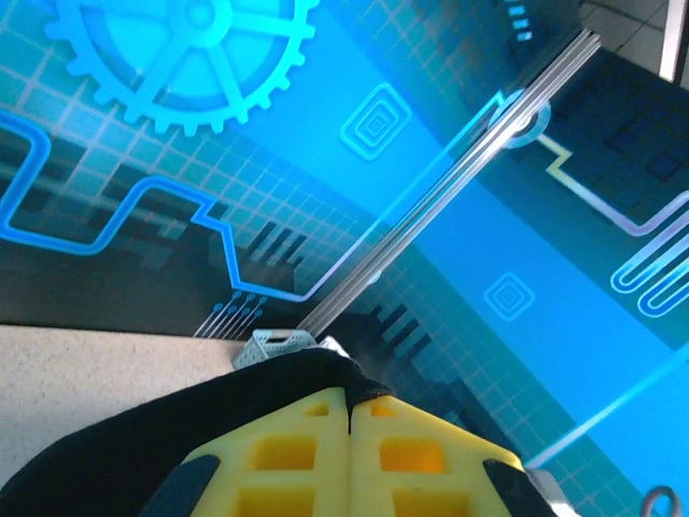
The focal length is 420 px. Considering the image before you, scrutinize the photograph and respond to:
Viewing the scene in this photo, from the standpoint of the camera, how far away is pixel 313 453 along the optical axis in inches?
2.76

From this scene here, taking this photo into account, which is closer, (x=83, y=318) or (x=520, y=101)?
(x=83, y=318)

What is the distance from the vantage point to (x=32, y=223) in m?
0.499

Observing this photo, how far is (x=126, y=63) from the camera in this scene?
1.438 ft

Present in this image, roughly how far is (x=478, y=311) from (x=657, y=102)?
18.95 inches

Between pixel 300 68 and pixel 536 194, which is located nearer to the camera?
pixel 300 68

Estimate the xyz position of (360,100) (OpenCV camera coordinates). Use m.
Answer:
(0.024, -0.241, 0.642)

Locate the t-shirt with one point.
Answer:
(215, 431)

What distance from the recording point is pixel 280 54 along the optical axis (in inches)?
20.62

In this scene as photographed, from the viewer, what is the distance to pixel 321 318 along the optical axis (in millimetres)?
1006

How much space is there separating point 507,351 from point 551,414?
0.413 ft

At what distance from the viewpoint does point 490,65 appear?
0.735 meters

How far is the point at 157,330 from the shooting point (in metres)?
0.754

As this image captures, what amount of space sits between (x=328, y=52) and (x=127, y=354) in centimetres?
55.9

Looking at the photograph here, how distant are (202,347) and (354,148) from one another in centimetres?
47.9

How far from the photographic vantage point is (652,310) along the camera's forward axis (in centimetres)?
67.0

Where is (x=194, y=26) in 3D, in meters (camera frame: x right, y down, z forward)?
(-0.163, -0.251, 0.450)

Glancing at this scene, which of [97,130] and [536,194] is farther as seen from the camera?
[536,194]
